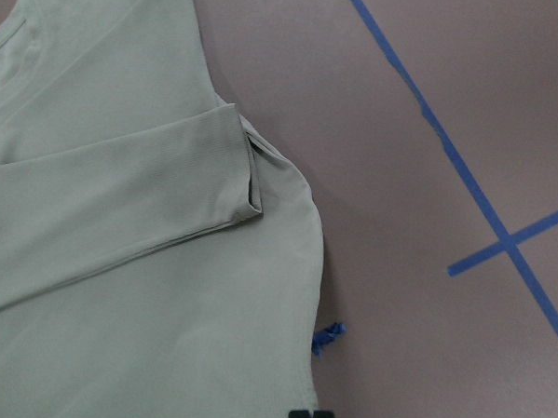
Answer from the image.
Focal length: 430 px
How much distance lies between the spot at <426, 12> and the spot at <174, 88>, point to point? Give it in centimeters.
27.4 cm
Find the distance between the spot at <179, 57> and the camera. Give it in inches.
18.6 in
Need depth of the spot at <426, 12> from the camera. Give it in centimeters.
43.2 cm
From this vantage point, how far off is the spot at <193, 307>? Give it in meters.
0.439 m
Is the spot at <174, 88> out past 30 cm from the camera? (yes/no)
yes
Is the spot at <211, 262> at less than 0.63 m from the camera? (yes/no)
yes
